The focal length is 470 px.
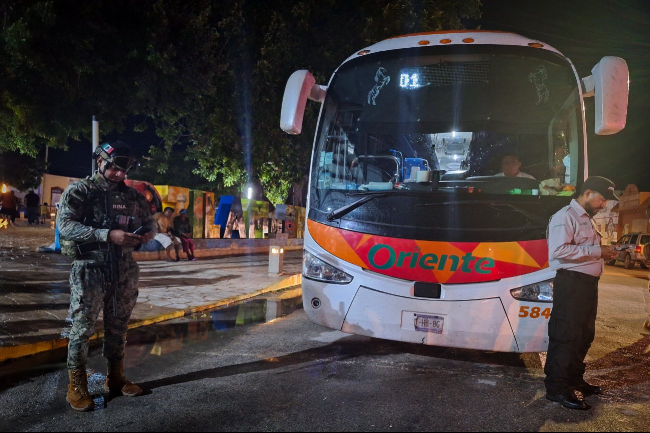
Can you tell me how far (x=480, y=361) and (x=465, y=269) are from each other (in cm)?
140

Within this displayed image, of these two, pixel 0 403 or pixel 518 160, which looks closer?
pixel 0 403

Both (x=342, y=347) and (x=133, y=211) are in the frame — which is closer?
(x=133, y=211)

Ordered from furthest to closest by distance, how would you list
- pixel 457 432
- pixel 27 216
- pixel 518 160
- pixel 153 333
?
pixel 27 216 > pixel 153 333 > pixel 518 160 > pixel 457 432

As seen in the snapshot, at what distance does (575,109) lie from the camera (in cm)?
468

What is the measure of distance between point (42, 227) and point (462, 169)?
2583 centimetres

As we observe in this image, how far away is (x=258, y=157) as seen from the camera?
1570 centimetres

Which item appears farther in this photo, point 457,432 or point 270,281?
point 270,281

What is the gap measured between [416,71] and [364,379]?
309 centimetres

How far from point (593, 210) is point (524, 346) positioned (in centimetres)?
128

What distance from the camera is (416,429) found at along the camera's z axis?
3.21 m

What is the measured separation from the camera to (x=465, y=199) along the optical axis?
4.22 meters

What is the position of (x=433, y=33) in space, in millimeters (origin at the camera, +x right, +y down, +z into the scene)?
(1182, -1991, 5168)

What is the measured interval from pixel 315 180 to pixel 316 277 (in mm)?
1048

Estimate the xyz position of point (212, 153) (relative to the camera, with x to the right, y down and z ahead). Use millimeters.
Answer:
(-3868, -2157, 16312)

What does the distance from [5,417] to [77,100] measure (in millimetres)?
9512

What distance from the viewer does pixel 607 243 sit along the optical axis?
131ft

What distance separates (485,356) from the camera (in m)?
5.14

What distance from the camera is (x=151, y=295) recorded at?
7836mm

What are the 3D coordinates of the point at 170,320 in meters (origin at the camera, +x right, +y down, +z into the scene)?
(-2.14, 1.44, 6.57)

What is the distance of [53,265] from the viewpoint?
10250mm

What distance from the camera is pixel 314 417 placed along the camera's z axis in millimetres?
3365

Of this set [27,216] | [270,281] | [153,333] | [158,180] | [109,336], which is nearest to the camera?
[109,336]
